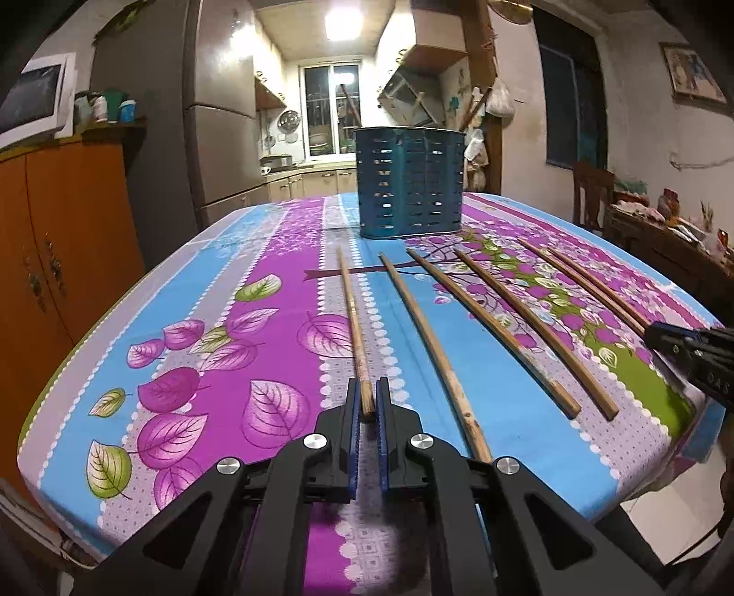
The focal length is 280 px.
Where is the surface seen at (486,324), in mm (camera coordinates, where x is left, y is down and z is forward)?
(-81, 8, 177)

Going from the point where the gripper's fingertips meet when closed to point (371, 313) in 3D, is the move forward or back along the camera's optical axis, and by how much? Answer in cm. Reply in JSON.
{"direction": "forward", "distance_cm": 6.8}

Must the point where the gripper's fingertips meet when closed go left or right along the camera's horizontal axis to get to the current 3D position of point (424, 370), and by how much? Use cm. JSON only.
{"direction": "right", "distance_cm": 3.2}

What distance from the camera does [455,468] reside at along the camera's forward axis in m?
0.066

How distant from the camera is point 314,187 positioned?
9.643ft

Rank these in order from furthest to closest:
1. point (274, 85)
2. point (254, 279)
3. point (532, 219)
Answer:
point (274, 85), point (532, 219), point (254, 279)

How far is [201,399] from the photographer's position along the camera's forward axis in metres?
0.132

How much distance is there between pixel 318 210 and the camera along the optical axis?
54.2 cm

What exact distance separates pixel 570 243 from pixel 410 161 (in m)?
0.278

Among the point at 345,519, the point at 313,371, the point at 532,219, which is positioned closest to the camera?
the point at 345,519

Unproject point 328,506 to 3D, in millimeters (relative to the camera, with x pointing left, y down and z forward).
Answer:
(14, 72, 86)

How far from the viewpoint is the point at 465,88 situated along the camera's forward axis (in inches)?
56.19

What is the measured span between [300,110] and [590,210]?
3.313 m

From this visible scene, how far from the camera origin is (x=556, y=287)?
0.726 ft

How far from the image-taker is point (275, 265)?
290 mm

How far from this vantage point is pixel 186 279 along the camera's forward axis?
0.928 feet

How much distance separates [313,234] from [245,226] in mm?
191

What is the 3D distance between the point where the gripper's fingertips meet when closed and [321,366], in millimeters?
34

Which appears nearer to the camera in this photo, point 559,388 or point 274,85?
point 559,388

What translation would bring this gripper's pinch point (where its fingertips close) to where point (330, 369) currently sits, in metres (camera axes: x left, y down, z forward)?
(0.019, -0.003, 0.021)

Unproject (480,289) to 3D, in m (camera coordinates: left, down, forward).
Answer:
(-0.096, -0.019, 0.223)

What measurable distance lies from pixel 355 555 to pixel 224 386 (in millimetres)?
112

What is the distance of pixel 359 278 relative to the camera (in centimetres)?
25.0

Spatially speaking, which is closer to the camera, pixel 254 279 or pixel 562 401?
pixel 562 401

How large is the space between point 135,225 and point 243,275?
88.6cm

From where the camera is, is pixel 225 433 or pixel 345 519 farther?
pixel 225 433

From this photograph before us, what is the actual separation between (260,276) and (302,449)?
225 millimetres
